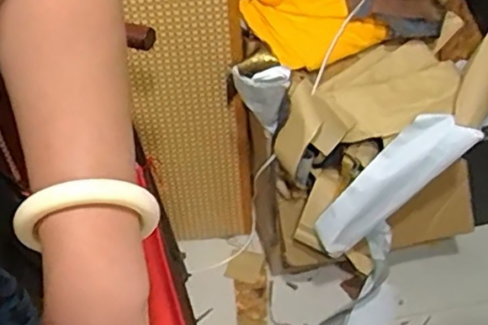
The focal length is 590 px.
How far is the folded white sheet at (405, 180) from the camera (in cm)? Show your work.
Edges: (323, 248), (468, 126)
Real size ≈ 34.7 cm
Size in pixels = sqrt((468 - 323)^2 + (248 - 126)^2) = 189 px
Distance from the camera = focal length * real size / size in pixels = 590 * 34.7 / 189 = 108.3 cm
